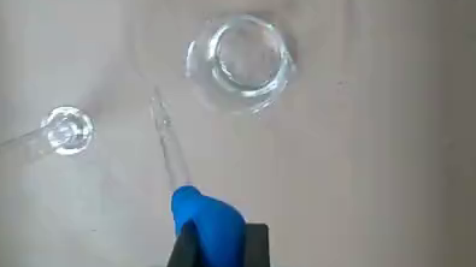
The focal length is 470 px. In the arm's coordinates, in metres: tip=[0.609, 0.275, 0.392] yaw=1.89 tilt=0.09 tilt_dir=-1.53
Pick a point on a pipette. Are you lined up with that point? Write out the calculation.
Pipette: pixel (192, 194)
Where the gripper would land: (226, 245)
Gap right in the picture ≈ -0.011 m
Gap up in the picture ≈ 0.016 m
Picture right, in the arm's axes = (cos(yaw), sin(yaw)) = (cos(1.89), sin(1.89)) = (-0.314, 0.949)
Picture up, in the arm's axes = (-sin(yaw), cos(yaw)) = (-0.949, -0.314)
Move = gap right · picture right + gap up · picture up = -0.011 · (-0.314, 0.949) + 0.016 · (-0.949, -0.314) = (-0.012, -0.015) m
Goal = tip + move = (0.609, 0.275) + (-0.012, -0.015) = (0.597, 0.260) m
Length of the move = √((-0.012)² + (-0.015)²) = 0.019 m
Lined up (within 0.02 m)? 0.019 < 0.02, so yes
